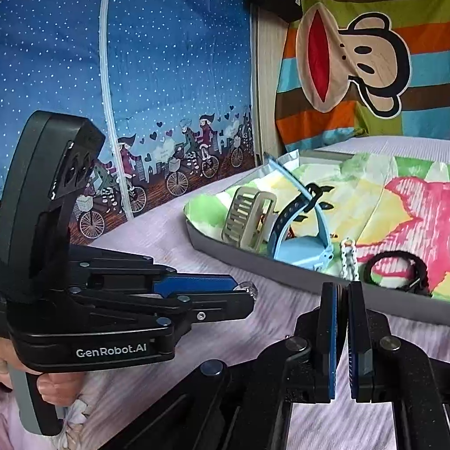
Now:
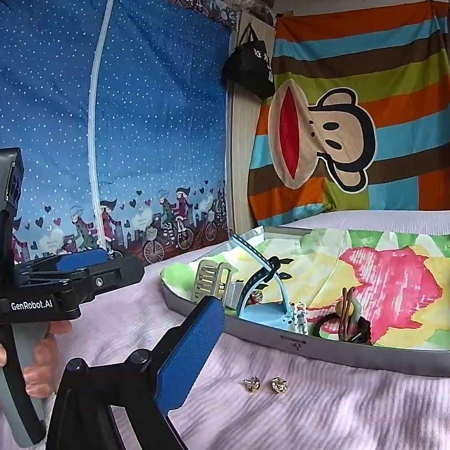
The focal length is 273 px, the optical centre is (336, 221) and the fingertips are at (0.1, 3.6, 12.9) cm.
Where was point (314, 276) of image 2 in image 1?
[358, 206]
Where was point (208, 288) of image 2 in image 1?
[243, 221]
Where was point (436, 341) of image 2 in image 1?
out of view
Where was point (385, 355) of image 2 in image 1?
[448, 311]
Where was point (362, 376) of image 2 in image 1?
[422, 333]
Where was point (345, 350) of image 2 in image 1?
[403, 301]
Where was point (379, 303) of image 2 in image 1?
[433, 242]
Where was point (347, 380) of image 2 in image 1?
[405, 336]
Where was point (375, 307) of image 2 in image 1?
[430, 247]
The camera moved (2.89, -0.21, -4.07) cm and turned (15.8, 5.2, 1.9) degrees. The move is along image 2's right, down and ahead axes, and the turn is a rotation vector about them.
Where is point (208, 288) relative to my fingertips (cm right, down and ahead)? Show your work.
In image 1: (243, 221)
Lens distortion: too large to triangulate
Depth ≈ 25.4 cm
Right of the camera ≈ -13.3 cm
Down from the camera ≈ 7.0 cm
From the fingertips = (right, down, depth) - fingertips = (-13.3, 7.0, 25.4) - (0.1, 3.6, 12.9) = (-13.4, 3.4, 12.5) cm
Between the fingers? no
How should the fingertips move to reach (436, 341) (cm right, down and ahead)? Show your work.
In image 1: out of view, so can't triangulate
Depth ≈ 23.0 cm
Right of the camera ≈ 9.6 cm
Down from the camera ≈ 11.5 cm
From the fingertips = (right, down, depth) - fingertips = (9.6, 11.5, 23.0) - (0.1, 3.6, 12.9) = (9.5, 7.9, 10.1) cm
Between the fingers? no
